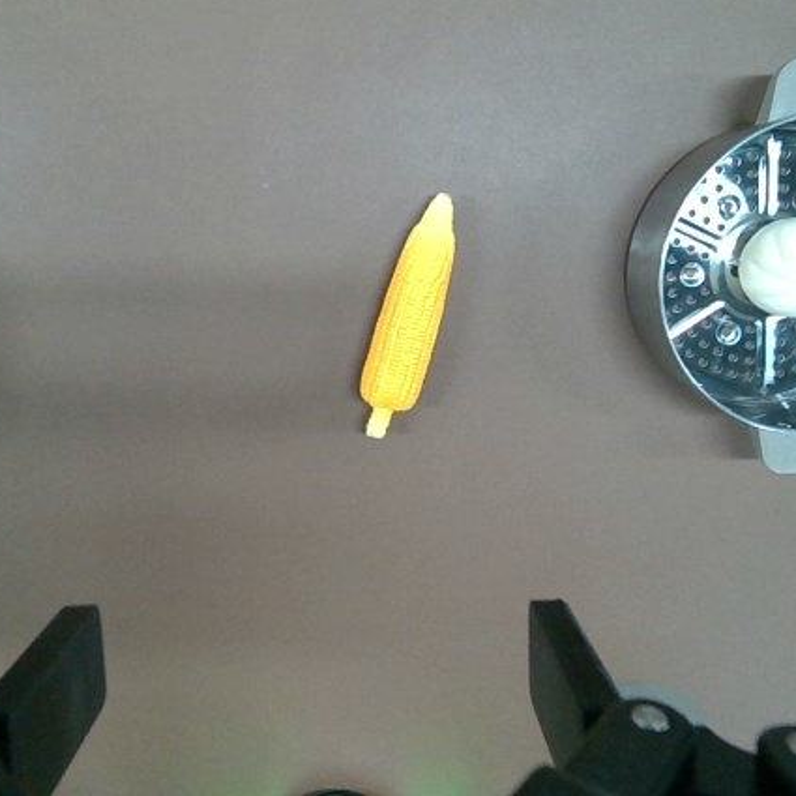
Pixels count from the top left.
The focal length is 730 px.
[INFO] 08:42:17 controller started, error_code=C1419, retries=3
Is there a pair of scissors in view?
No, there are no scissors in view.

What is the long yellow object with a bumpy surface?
An ear of corn

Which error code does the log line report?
C1419

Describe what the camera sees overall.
A yellow ear of corn, probably a toy, lies on a plain grey-brown surface. A round metal item with a perforated inside and pale grey handles is partly in view at the right edge. Black gripper parts show in the lower corners.

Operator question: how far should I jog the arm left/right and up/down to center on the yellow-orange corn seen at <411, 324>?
0.051 metres to the right, 0.030 metres up

